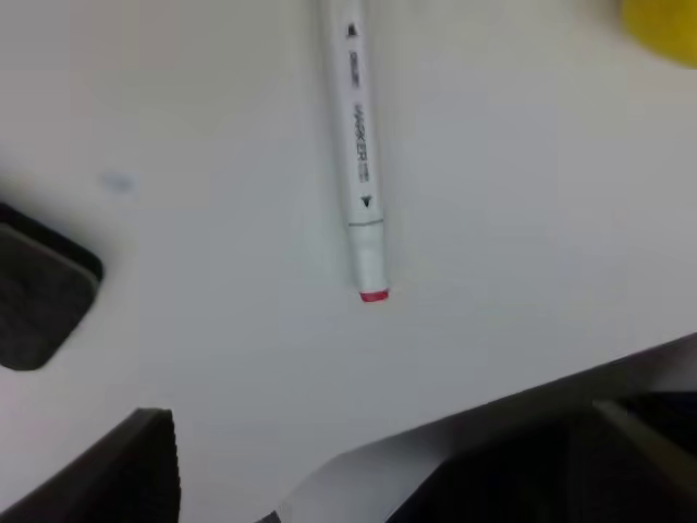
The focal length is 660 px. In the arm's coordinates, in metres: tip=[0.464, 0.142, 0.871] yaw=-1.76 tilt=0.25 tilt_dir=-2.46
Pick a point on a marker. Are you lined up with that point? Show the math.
Marker: pixel (359, 163)
Going straight down, the gripper lands at: (280, 126)
Error right in the image ~ 0.031 m
Error up in the image ~ -0.017 m
Image right, in the arm's axes = (cos(yaw), sin(yaw)) = (cos(-1.76), sin(-1.76)) = (-0.188, -0.982)
Image up, in the arm's axes = (-sin(yaw), cos(yaw)) = (0.982, -0.188)
Move = error right * image right + error up * image up = 0.031 * (-0.188, -0.982) + (-0.017) * (0.982, -0.188) = (-0.023, -0.027) m
Target = tip + move = (0.464, 0.142) + (-0.023, -0.027) = (0.441, 0.115) m
Distance to move = sqrt((-0.023)**2 + (-0.027)**2) = 0.035 m
Lined up (within 0.02 m)? 0.035 >= 0.02, so no
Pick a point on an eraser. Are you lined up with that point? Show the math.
Eraser: pixel (38, 300)
Going straight down, the gripper lands at: (280, 126)
Error right in the image ~ -0.097 m
Error up in the image ~ -0.053 m
Image right, in the arm's axes = (cos(yaw), sin(yaw)) = (cos(-1.76), sin(-1.76)) = (-0.188, -0.982)
Image up, in the arm's axes = (-sin(yaw), cos(yaw)) = (0.982, -0.188)
Move = error right * image right + error up * image up = -0.097 * (-0.188, -0.982) + (-0.053) * (0.982, -0.188) = (-0.034, 0.105) m
Target = tip + move = (0.464, 0.142) + (-0.034, 0.105) = (0.430, 0.247) m
Distance to move = sqrt((-0.034)**2 + 0.105**2) = 0.110 m
Lined up (within 0.02 m)? 0.110 >= 0.02, so no
